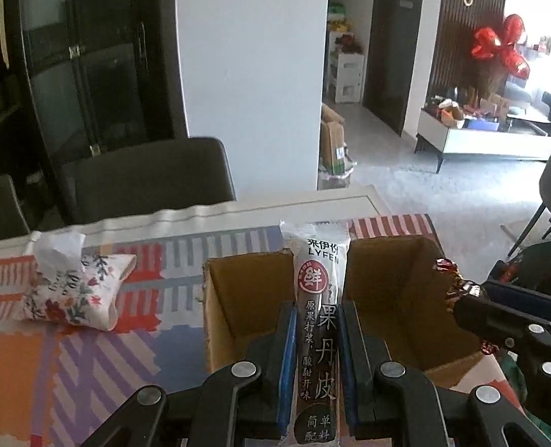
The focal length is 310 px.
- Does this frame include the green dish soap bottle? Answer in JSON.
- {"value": false}
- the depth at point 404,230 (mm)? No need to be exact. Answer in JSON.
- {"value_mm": 539}
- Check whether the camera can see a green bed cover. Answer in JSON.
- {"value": false}
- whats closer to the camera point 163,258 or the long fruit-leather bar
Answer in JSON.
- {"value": "long fruit-leather bar"}
